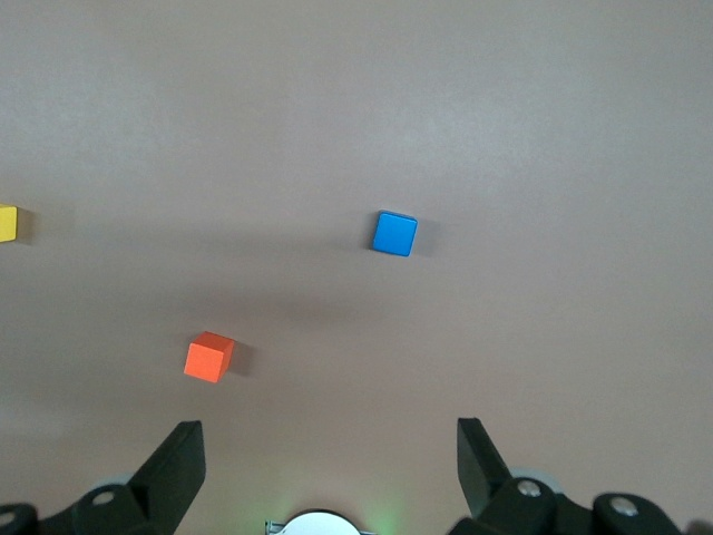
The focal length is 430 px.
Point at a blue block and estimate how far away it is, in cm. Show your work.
Location: (394, 234)
Edge pixels: (390, 253), (399, 214)
Size in the image = sqrt((399 - 390)**2 + (253 - 214)**2) = 40 px
Actual size ~ 5.2 cm
Depth = focal length * actual size / size in the image = 430 * 5.2 / 40 = 55.9 cm
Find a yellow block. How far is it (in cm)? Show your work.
Location: (8, 212)
Edge pixels: (8, 206), (8, 240)
Size in the image = 240 - 206 = 34 px
Actual size ~ 4.9 cm
Depth = focal length * actual size / size in the image = 430 * 4.9 / 34 = 62.0 cm
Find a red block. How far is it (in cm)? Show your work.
Location: (212, 350)
Edge pixels: (202, 378), (216, 334)
Size in the image = sqrt((216 - 202)**2 + (378 - 334)**2) = 46 px
Actual size ~ 6.5 cm
Depth = focal length * actual size / size in the image = 430 * 6.5 / 46 = 60.8 cm
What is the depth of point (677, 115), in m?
0.555
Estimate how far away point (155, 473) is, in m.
0.115
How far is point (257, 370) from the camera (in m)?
0.659
